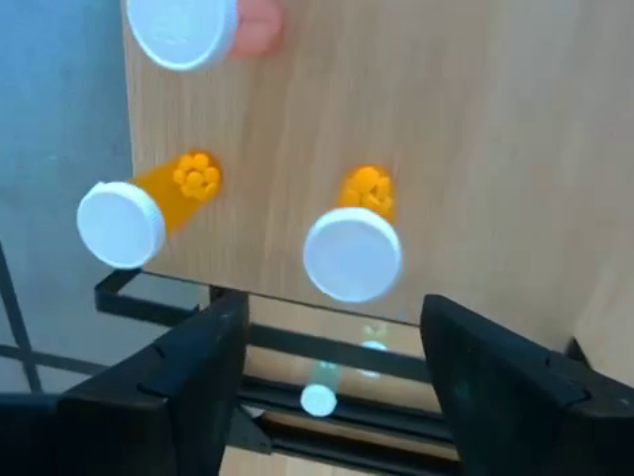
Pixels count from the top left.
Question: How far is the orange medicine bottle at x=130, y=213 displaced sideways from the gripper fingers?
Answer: 6.0 cm to the left

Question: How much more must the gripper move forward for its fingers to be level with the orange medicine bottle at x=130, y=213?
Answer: Approximately 2.8 cm

